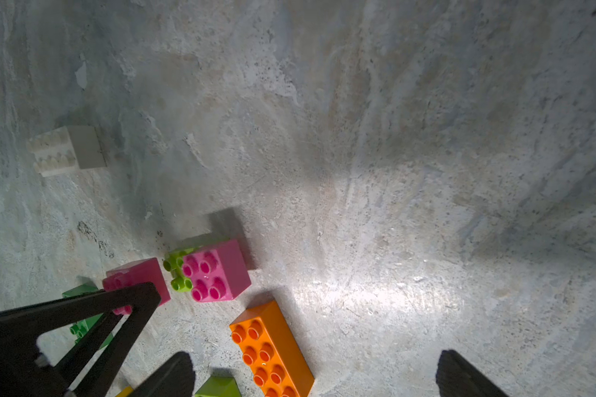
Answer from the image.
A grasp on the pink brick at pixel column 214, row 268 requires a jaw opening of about four centimetres.
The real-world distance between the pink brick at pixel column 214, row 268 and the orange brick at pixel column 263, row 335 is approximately five centimetres.
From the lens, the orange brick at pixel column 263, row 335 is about seventeen centimetres away.
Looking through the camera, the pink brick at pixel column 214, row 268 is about sixteen centimetres away.
